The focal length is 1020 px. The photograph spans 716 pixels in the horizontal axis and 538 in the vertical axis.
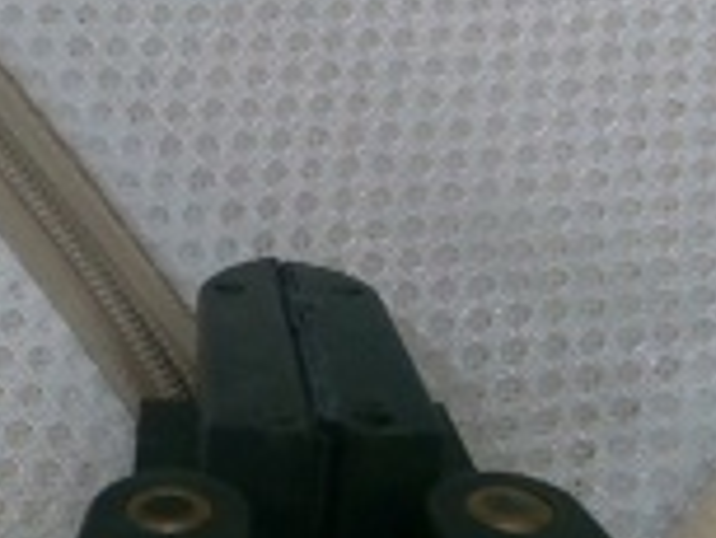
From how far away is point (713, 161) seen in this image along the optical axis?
0.429ft

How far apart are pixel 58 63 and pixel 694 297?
7.9 cm

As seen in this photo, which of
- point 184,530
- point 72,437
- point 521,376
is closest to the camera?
point 184,530

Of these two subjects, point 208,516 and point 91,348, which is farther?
point 91,348

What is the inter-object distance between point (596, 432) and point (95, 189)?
2.47 inches

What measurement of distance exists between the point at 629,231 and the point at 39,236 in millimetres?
69

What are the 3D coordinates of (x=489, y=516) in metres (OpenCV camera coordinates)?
(0.008, 0.016, 0.067)

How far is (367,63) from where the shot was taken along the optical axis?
4.98 inches

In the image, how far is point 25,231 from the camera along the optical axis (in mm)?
113

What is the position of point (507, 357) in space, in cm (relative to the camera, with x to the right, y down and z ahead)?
(1.6, 1.0, 12.0)

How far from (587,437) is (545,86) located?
43mm

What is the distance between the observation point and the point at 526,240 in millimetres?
124

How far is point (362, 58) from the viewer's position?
0.127 meters

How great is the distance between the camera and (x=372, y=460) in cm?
7.1

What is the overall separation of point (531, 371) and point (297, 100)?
0.137ft

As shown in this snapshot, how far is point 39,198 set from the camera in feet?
0.374

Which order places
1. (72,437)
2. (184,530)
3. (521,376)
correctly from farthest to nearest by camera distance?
(521,376) > (72,437) > (184,530)

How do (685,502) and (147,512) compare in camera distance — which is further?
(685,502)

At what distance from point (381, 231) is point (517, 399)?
24mm

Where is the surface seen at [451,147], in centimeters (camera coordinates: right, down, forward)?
(1.1, -1.5, 12.5)

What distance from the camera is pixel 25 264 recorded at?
0.112 m

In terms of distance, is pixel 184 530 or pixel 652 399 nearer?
pixel 184 530

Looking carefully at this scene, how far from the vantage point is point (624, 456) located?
11.8 centimetres
